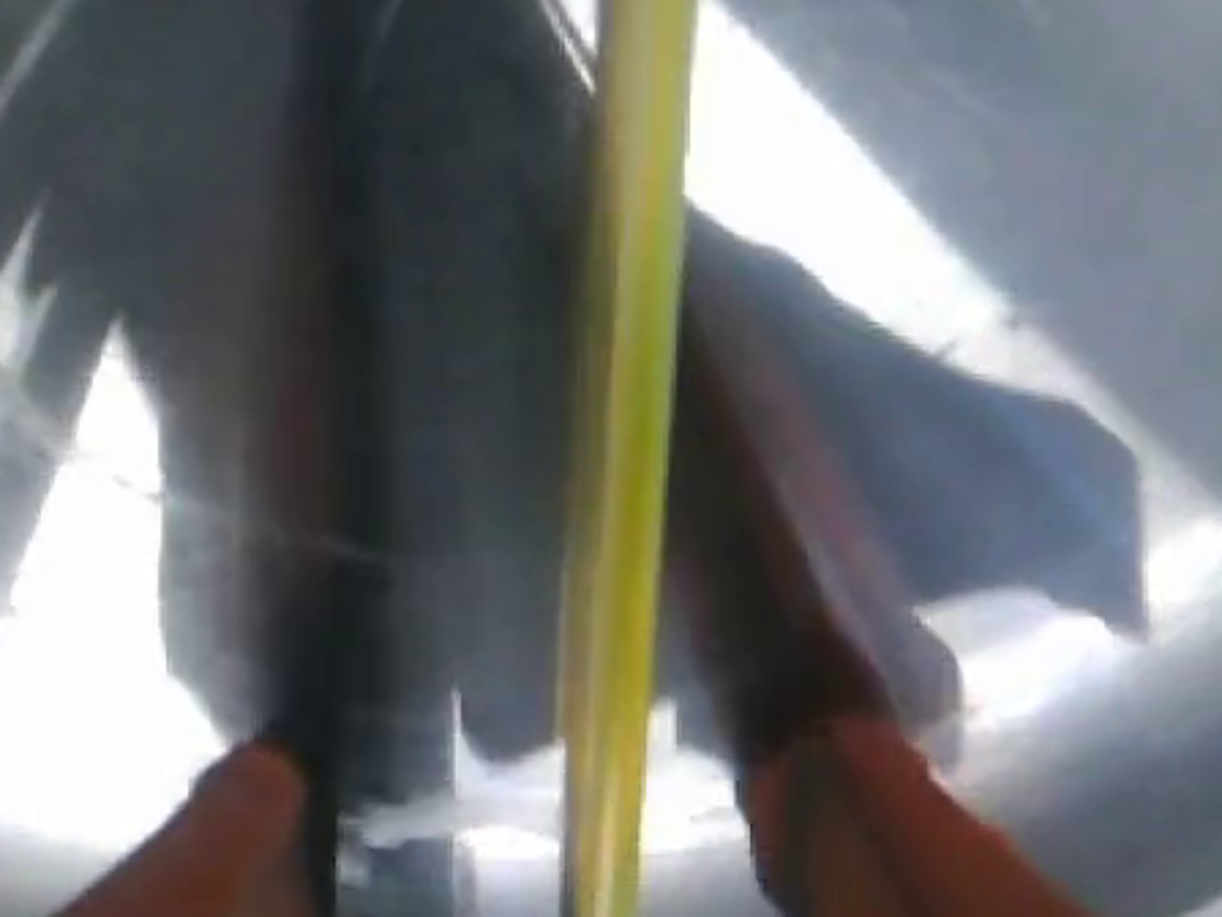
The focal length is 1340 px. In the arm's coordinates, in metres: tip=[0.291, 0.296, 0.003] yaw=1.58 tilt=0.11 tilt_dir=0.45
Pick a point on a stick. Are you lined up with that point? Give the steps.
Stick: at (623, 549)
Where the gripper would land: (565, 761)
Offset right in the image ≈ 0.003 m
Offset up in the image ≈ 0.029 m
Image right, in the arm's axes = (cos(yaw), sin(yaw)) = (cos(1.58), sin(1.58)) = (-0.009, 1.000)
Image up, in the arm's axes = (-sin(yaw), cos(yaw)) = (-1.000, -0.009)
Move = offset right × image right + offset up × image up = 0.003 × (-0.009, 1.000) + 0.029 × (-1.000, -0.009) = (-0.029, 0.003) m
New position = tip + move = (0.291, 0.296) + (-0.029, 0.003) = (0.262, 0.299) m
Distance to move = √((-0.029)² + 0.003²) = 0.029 m
Lined up (within 0.02 m)? 0.029 ≥ 0.02, so no
